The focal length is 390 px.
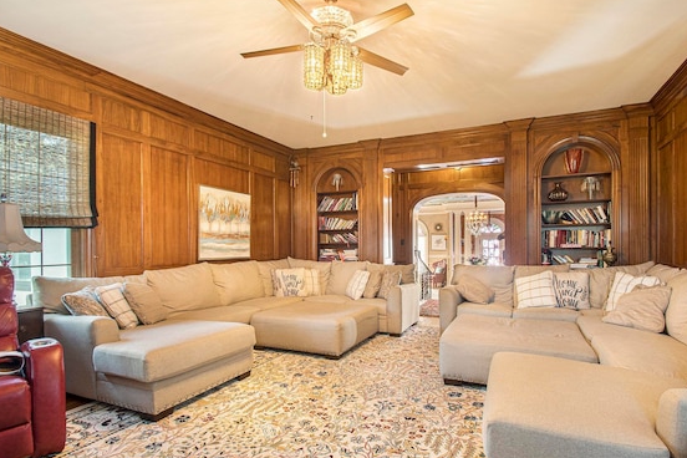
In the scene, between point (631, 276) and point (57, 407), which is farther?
point (631, 276)

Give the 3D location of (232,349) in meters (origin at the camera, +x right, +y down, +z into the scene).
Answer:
(-0.86, 0.93, 3.09)

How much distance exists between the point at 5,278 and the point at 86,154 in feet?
4.38

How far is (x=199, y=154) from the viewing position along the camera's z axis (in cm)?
471

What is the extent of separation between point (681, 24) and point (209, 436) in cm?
419

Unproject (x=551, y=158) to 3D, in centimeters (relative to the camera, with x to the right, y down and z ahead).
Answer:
(280, -95, 500)

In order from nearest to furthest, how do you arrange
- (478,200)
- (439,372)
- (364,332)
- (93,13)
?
(93,13) < (439,372) < (364,332) < (478,200)

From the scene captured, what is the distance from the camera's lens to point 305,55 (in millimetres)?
2521

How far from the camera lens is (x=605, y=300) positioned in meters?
3.79

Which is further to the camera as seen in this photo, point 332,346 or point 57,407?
point 332,346

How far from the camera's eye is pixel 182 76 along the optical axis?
3648 mm

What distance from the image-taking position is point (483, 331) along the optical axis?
315 centimetres

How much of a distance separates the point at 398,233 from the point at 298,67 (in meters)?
4.73

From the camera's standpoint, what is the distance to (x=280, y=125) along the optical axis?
512 centimetres

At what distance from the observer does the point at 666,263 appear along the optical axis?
392 cm

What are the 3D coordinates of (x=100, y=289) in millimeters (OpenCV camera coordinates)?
(-1934, 477, 3212)

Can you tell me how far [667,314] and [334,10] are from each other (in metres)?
3.28

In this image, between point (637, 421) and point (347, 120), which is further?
point (347, 120)

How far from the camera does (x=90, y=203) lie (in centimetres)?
348

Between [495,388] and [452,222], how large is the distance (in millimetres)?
10209

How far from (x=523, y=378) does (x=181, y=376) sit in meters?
2.21

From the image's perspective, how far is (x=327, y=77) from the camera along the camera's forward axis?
2650 millimetres

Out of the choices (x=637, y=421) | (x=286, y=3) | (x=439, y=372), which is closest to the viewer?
(x=637, y=421)
